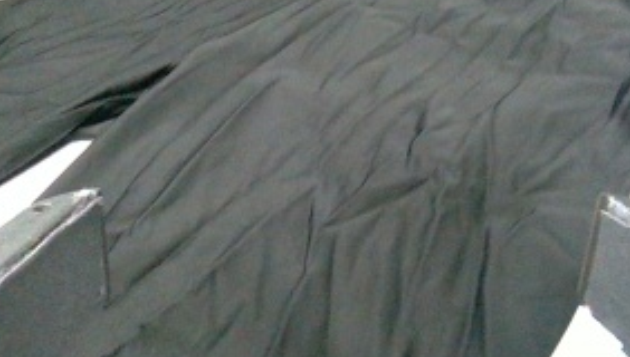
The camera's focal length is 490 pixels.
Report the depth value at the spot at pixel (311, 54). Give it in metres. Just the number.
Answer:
0.235
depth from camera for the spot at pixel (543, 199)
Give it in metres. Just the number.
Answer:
0.166
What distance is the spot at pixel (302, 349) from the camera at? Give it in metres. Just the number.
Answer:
0.145
